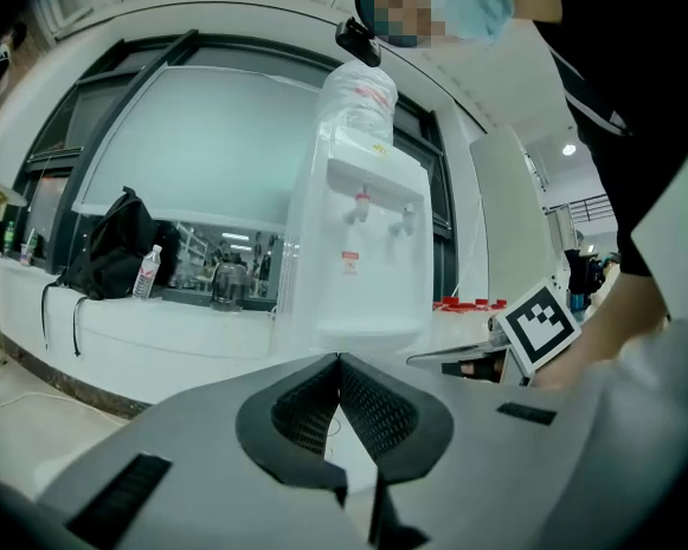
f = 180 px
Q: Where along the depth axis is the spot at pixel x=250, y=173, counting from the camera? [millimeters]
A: Approximately 826 mm.
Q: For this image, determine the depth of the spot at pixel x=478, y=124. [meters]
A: Approximately 1.631 m.
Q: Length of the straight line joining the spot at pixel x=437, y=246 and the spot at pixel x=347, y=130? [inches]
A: Approximately 56.5 in.
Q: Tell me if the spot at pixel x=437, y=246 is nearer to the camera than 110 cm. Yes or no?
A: No.
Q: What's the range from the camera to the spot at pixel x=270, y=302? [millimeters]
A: Approximately 792 mm.
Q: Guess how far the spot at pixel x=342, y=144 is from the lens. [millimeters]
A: Approximately 298 mm.
